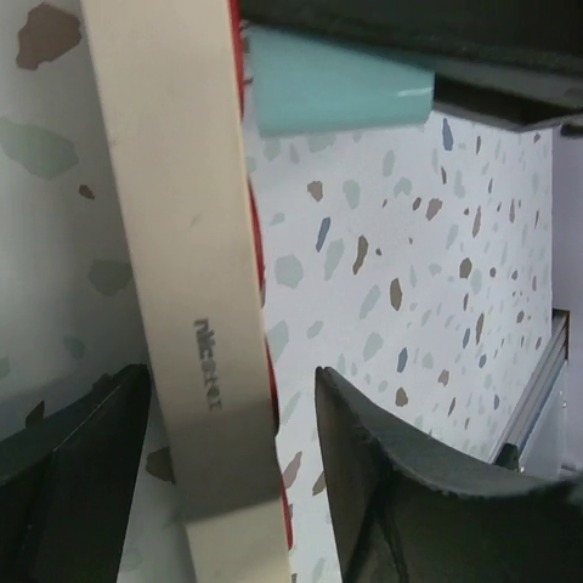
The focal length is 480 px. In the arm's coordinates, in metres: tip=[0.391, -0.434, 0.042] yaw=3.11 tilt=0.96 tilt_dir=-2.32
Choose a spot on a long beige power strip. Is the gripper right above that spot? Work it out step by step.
Long beige power strip: at (160, 51)
Going straight down, the gripper lands at: (180, 355)
Gap right in the picture ≈ -0.038 m
Gap up in the picture ≈ 0.081 m
Picture right, in the arm's axes = (cos(yaw), sin(yaw)) = (cos(3.11), sin(3.11)) = (-1.000, 0.032)
Picture up, in the arm's axes = (-sin(yaw), cos(yaw)) = (-0.032, -1.000)
Move = gap right * picture right + gap up * picture up = -0.038 * (-1.000, 0.032) + 0.081 * (-0.032, -1.000) = (0.035, -0.082) m
Target = tip + move = (0.391, -0.434) + (0.035, -0.082) = (0.426, -0.516) m
Distance to move = sqrt(0.035^2 + (-0.082)^2) = 0.089 m
Lined up (within 0.02 m)? 0.089 >= 0.02, so no
